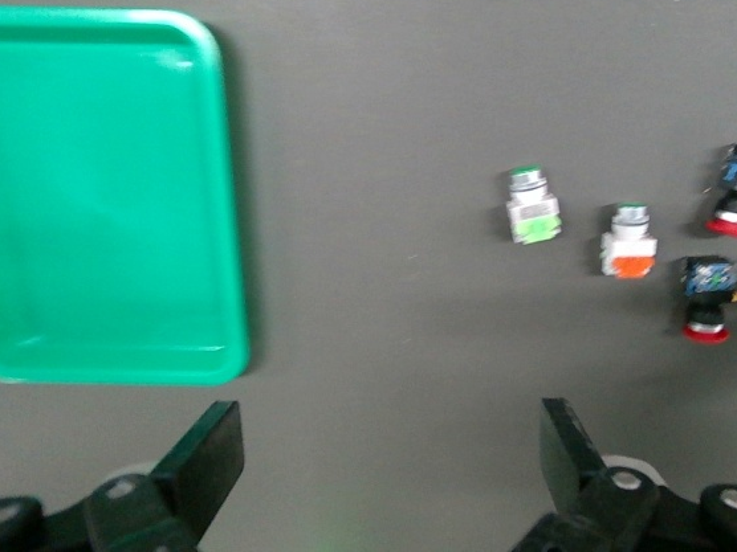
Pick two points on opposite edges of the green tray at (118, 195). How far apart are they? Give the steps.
Real span ~ 33.9 cm
Opposite edges: (123, 9), (123, 384)
Apparent span = 384 - 9 = 375 px
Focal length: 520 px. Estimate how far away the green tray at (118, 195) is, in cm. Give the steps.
Distance = focal length * real span / apparent span = 520 * 33.9 / 375 = 47.0 cm
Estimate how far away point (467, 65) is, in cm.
42.9
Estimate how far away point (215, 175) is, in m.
0.43
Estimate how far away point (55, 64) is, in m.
0.43
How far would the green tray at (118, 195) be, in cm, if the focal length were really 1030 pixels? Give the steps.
Distance = focal length * real span / apparent span = 1030 * 33.9 / 375 = 93.1 cm
